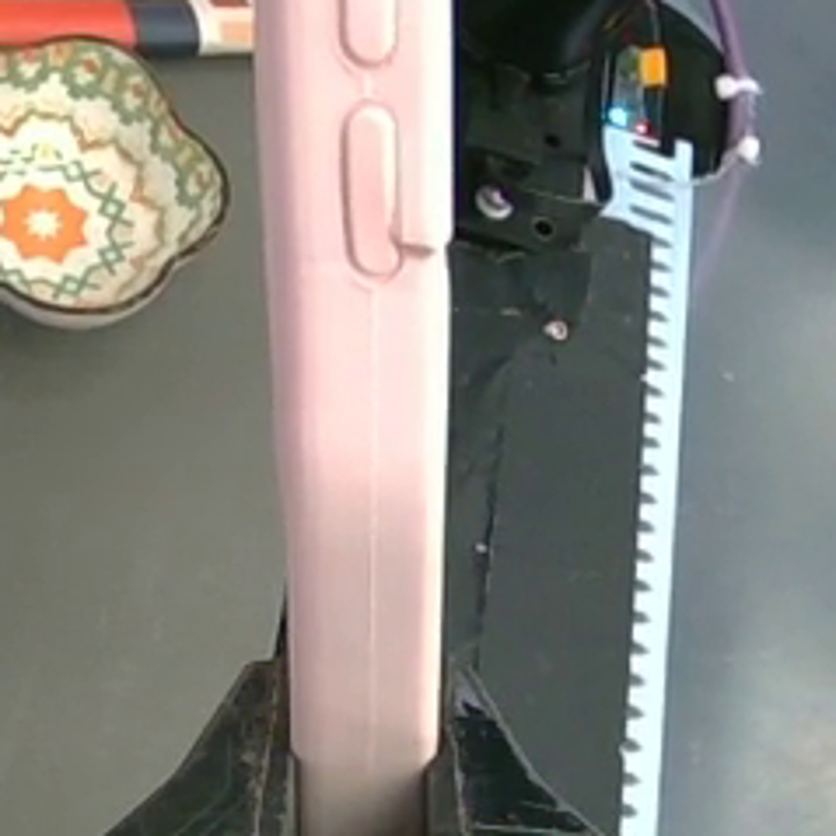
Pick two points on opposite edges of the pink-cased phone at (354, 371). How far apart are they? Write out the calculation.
Physical size ≈ 1.2 cm
Edges: (275, 373), (446, 370)
Size in the image = √((446 − 275)² + (373 − 370)²) = 171 px
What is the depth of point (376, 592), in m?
0.103
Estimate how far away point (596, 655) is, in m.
0.444
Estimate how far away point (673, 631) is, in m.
0.457
